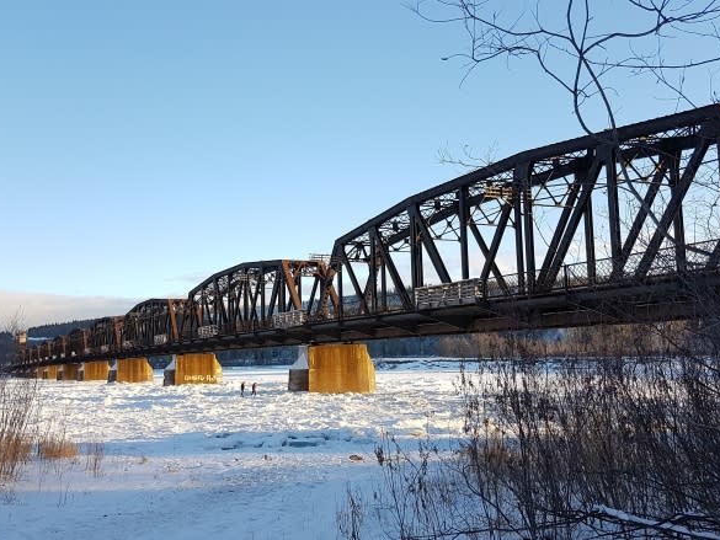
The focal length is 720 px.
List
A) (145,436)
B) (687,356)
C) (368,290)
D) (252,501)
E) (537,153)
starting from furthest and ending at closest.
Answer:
(368,290)
(537,153)
(145,436)
(252,501)
(687,356)

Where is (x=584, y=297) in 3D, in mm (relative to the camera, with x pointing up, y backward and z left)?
(-812, -21861, -6695)

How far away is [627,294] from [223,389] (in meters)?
54.4

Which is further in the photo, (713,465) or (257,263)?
(257,263)

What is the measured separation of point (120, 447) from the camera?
65.6ft

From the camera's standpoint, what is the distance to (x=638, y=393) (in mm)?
8469

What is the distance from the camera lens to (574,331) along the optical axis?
10.5 metres

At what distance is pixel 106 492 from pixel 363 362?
36.8 meters

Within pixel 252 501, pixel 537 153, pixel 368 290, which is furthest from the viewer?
pixel 368 290

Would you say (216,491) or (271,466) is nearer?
(216,491)

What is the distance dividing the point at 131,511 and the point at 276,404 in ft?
86.0

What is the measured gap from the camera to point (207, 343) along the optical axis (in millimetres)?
70779

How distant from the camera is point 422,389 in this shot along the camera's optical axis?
177 feet

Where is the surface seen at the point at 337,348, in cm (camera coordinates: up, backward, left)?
(-555, -5064, 157)

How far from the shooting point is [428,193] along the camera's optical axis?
112 feet

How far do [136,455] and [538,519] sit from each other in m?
12.4

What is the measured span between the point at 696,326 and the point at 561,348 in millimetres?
3796

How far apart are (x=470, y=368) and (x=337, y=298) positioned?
15.1 meters

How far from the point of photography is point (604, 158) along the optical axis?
71.6 feet

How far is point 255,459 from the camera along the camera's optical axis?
1751 cm

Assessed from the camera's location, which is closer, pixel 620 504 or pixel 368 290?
pixel 620 504

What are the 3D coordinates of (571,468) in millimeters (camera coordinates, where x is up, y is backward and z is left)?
(-2266, -8340, -2415)

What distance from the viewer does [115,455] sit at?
1796cm
